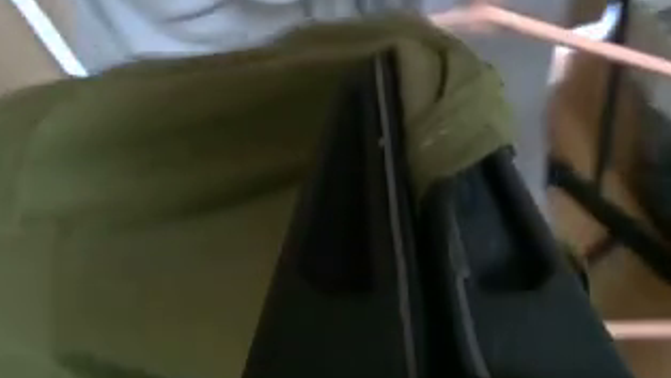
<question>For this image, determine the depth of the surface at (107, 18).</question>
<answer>About 0.642 meters</answer>
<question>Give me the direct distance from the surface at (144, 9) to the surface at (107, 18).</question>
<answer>About 0.058 meters</answer>
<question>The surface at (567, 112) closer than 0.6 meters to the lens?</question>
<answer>Nope</answer>
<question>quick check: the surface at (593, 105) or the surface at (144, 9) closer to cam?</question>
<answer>The surface at (144, 9)</answer>
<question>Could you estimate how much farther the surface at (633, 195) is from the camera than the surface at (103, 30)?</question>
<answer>About 0.637 meters</answer>
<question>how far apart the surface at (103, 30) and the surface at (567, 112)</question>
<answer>About 0.992 meters</answer>
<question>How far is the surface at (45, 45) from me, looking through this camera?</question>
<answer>About 0.800 meters</answer>
